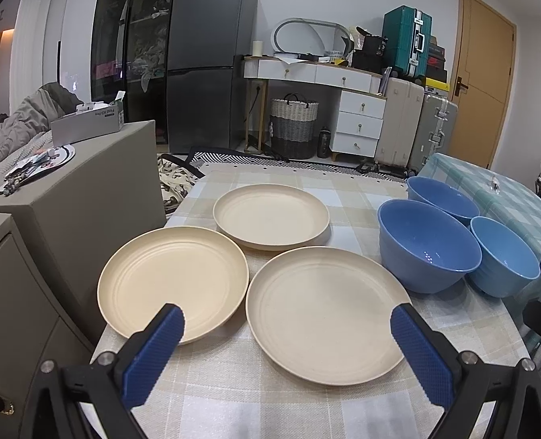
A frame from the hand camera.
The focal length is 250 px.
Estimate depth: the spot at [318, 424].
A: 0.10 m
B: 0.16 m
-> B
Estimate depth: the spot at [292, 64].
A: 0.90 m
B: 0.59 m
C: 1.37 m
-> C
Estimate depth: the spot at [98, 133].
A: 0.64 m
B: 0.44 m
-> B
Estimate depth: the spot at [304, 165].
A: 1.65 m
B: 0.52 m
C: 0.93 m
-> A
Estimate depth: the spot at [378, 102].
A: 1.47 m
B: 5.07 m
C: 3.35 m
D: 2.22 m
-> A
Estimate depth: the spot at [414, 120].
A: 0.40 m
B: 1.48 m
C: 0.77 m
D: 0.21 m
-> B
Tell me how far into the scene the spot at [264, 176] sits, measured from the camera.
A: 1.18 m
B: 0.58 m
C: 0.28 m
-> B
